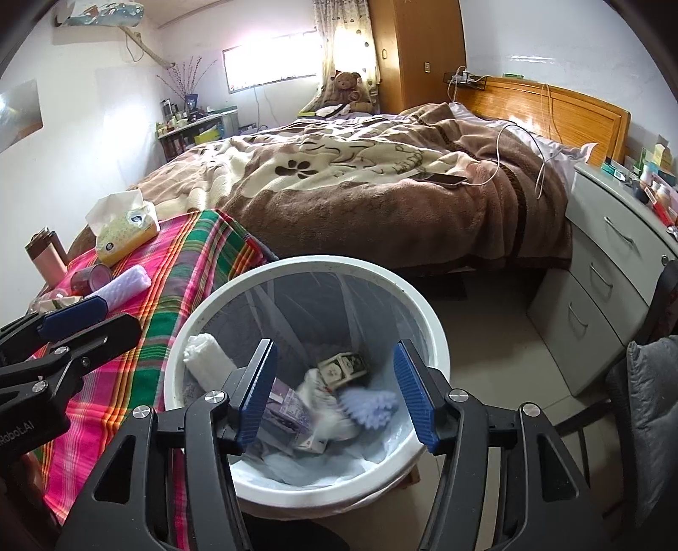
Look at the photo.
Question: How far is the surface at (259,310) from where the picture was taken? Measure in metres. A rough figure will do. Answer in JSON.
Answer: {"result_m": 0.29}

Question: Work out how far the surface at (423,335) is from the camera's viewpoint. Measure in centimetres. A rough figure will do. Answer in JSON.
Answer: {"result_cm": 20}

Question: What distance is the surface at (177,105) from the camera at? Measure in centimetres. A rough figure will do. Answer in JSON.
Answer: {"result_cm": 188}

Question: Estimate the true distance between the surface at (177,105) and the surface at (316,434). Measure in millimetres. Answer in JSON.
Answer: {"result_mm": 3014}

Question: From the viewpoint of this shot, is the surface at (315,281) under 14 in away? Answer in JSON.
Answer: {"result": true}

